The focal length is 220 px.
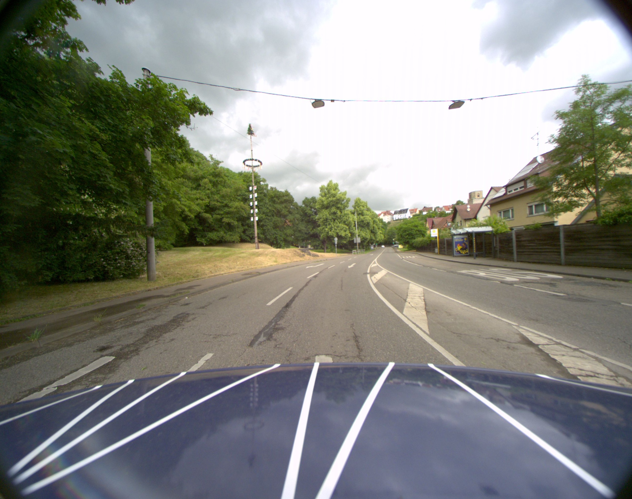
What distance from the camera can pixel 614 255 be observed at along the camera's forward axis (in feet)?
30.4

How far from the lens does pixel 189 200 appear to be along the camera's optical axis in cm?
2465

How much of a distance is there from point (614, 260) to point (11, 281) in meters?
20.6

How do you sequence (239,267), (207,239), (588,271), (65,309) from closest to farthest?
(65,309)
(588,271)
(239,267)
(207,239)

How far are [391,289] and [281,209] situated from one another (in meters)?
53.8

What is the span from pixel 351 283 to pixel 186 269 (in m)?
10.8

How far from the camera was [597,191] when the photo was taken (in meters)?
10.2

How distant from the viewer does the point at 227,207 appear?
37966mm

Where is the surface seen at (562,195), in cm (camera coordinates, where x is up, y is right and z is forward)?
(307, 1328, 1203)

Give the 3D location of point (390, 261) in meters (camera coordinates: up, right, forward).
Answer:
(-1.04, 8.00, 24.22)

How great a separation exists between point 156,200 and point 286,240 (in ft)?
180

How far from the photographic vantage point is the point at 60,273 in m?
7.15

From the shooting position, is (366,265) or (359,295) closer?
(359,295)

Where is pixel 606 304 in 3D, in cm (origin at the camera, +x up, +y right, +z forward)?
(-136, 754, 578)

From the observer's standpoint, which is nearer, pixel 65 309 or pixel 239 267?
pixel 65 309

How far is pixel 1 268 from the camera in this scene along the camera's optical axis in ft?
18.2

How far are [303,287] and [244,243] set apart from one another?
123 ft

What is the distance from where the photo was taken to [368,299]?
7.26m

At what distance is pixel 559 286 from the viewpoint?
314 inches

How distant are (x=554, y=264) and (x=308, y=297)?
13623 millimetres

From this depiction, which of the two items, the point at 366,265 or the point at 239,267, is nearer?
the point at 239,267

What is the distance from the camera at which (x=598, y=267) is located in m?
9.81

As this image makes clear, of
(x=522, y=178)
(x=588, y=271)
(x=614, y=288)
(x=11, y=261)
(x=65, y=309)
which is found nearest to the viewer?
(x=11, y=261)
